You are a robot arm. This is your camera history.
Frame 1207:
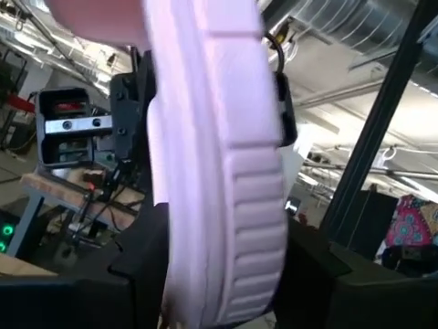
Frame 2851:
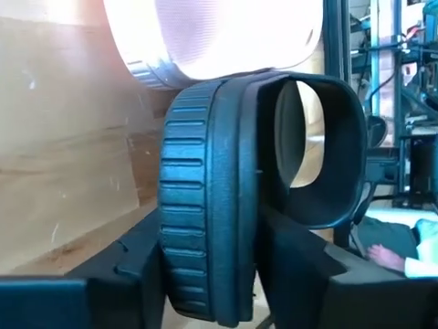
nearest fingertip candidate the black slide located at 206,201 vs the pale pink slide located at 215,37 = The black slide.
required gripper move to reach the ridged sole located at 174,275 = Left 0.6 inches, down 0.0 inches and back 1.2 inches.
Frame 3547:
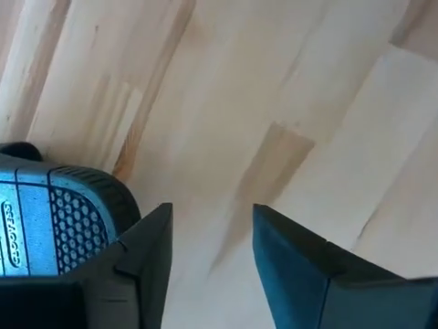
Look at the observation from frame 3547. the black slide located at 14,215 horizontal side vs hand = Left.
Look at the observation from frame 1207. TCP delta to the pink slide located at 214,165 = Left 0.2 inches, up 1.3 inches and back 1.2 inches.
